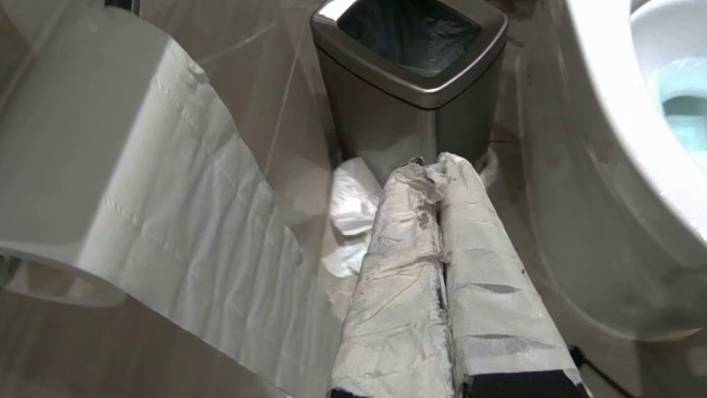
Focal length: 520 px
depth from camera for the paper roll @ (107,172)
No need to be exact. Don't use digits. One hundred seventy-nine millimetres
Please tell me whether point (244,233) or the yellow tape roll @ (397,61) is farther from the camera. Can't see any yellow tape roll
